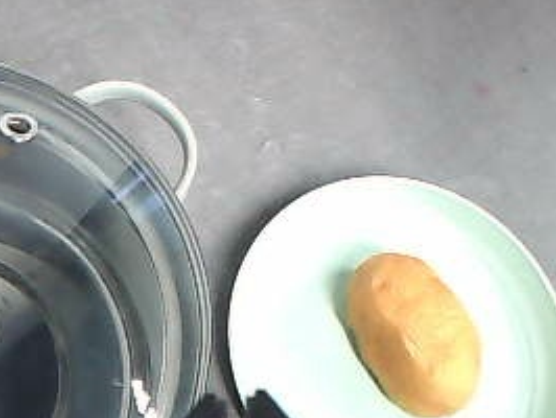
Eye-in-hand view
<question>Distance of the potato @ (410, 335) relative to the green plate @ (285, 316)?</question>
<answer>~7.8 centimeters.</answer>
<question>How far does the potato @ (410, 335) lie from the point of view of this shot?</question>
<answer>~51.4 centimeters.</answer>
<question>Checking: how far is the green plate @ (285, 316) from my camera right now?</question>
<answer>~55.3 centimeters.</answer>
